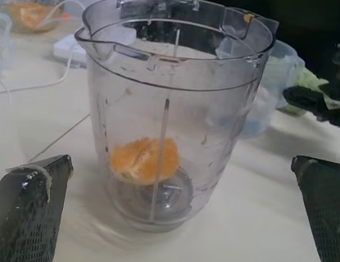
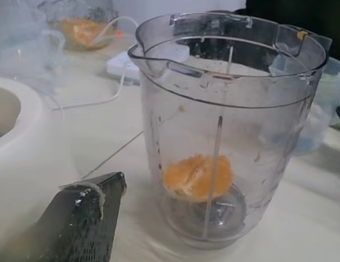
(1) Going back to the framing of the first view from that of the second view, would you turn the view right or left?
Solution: right
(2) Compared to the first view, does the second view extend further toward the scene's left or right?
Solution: left
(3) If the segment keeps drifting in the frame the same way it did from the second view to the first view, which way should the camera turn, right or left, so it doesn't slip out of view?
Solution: left
